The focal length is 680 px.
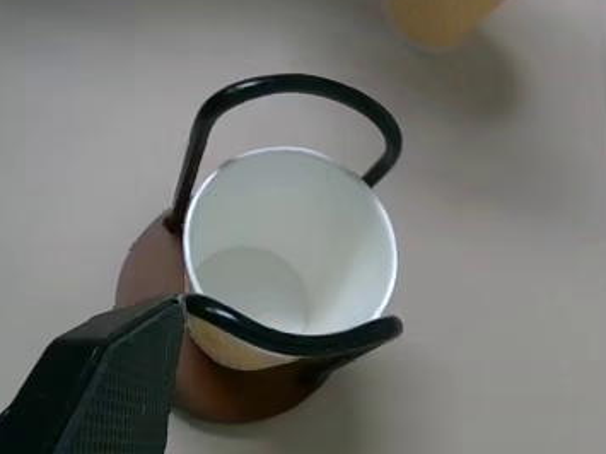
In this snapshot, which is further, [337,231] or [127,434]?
[337,231]

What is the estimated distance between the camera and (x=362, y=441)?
297mm

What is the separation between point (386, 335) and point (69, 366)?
5.07 inches

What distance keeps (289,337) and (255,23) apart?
23.3 centimetres

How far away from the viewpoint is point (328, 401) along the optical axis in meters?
0.298

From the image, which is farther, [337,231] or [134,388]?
[337,231]

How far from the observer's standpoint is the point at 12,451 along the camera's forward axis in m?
0.064

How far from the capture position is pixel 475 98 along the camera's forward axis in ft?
1.287

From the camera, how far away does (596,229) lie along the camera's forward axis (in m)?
0.378

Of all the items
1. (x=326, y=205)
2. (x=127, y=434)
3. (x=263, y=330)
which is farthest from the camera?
(x=326, y=205)

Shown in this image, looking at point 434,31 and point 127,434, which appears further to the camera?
point 434,31

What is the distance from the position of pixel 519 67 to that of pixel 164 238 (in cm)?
25.1

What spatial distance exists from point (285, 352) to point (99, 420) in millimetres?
114

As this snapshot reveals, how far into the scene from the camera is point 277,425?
0.948 ft

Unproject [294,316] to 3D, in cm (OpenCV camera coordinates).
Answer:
(-0.3, 4.0, 29.8)

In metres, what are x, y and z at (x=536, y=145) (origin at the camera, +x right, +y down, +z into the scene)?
(0.139, -0.048, 0.392)

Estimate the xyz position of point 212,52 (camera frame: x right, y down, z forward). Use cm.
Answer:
(-4.6, -9.1, 35.1)

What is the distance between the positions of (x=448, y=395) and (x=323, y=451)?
0.066m

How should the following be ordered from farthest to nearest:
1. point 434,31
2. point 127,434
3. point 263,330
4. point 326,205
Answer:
point 434,31 > point 326,205 > point 263,330 > point 127,434

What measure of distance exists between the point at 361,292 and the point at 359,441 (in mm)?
88

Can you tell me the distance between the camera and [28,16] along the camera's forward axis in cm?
33.3

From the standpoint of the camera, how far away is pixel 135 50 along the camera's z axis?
1.111ft

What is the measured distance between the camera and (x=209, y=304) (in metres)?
0.183
